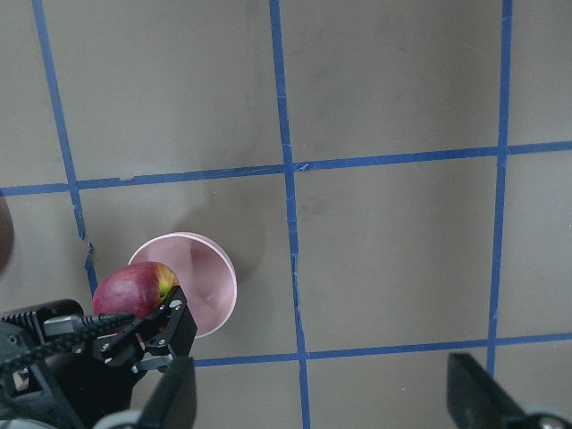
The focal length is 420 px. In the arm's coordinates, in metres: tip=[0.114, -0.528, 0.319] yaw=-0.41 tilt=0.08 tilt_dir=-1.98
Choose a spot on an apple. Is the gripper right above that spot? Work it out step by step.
Apple: pixel (136, 290)
Spot straight below the gripper: (300, 214)
Offset right in the picture ≈ -0.140 m
Offset up in the picture ≈ -0.036 m
Picture right, in the arm's axes = (cos(yaw), sin(yaw)) = (cos(-0.41), sin(-0.41)) = (0.917, -0.399)
Picture up, in the arm's axes = (-sin(yaw), cos(yaw)) = (0.399, 0.917)
Move = offset right × picture right + offset up × picture up = -0.140 × (0.917, -0.399) + (-0.036) × (0.399, 0.917) = (-0.143, 0.023) m
New position = tip + move = (0.114, -0.528) + (-0.143, 0.023) = (-0.029, -0.505) m
Distance to move = √((-0.143)² + 0.023²) = 0.145 m
Lined up (within 0.02 m)? 0.145 ≥ 0.02, so no
